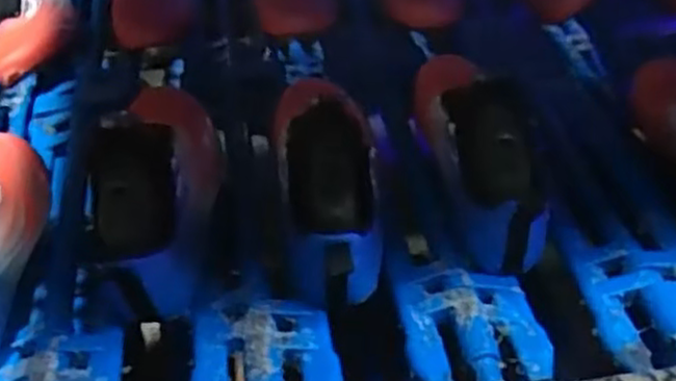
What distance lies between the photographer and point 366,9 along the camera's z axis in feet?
2.68

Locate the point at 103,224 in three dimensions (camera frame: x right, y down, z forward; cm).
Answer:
(-15.1, 2.2, 49.7)

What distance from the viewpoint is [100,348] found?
1.739 feet

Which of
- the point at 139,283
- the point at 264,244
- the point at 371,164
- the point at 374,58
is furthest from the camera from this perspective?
the point at 374,58

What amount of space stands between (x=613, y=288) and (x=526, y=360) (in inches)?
3.77

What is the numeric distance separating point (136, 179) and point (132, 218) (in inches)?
1.11

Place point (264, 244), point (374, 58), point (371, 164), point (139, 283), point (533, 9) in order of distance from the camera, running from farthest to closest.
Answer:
point (533, 9), point (374, 58), point (264, 244), point (371, 164), point (139, 283)

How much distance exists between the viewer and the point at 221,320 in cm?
53.1

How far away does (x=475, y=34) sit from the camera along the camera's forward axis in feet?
2.59

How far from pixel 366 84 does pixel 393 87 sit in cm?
2.6

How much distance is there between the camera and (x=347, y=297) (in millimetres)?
521

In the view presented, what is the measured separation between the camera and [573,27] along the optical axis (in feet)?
2.45

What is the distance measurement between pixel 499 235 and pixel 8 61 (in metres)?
0.50

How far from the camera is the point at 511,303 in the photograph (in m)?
0.54

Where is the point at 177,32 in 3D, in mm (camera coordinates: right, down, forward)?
(-166, -163, 800)

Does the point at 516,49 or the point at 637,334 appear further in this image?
the point at 516,49

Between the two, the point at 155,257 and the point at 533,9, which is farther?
the point at 533,9

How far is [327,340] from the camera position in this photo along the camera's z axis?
51.9cm

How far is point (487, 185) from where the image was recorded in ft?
1.79

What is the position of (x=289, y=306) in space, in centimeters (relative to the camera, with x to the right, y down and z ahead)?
(-3.4, 8.1, 53.7)

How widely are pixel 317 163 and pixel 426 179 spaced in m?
0.13

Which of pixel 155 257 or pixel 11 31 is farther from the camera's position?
pixel 11 31

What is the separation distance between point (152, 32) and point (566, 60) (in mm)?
412
